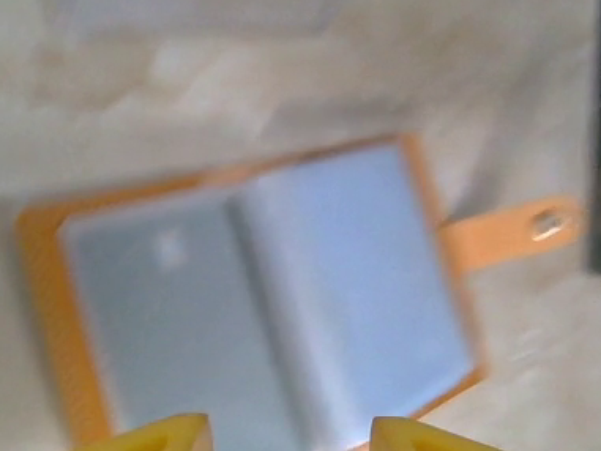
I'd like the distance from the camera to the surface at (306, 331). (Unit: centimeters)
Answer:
The camera is 20.3 cm from the surface at (306, 331).
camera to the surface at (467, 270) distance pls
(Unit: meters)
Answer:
Somewhere near 0.264 m.
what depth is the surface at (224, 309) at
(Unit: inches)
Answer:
Somewhere near 7.4 in.
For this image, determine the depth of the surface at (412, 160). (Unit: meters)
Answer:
0.256 m.
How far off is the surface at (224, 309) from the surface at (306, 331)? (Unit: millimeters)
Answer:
About 30 mm, straight-line.
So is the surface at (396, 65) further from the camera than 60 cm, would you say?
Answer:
No
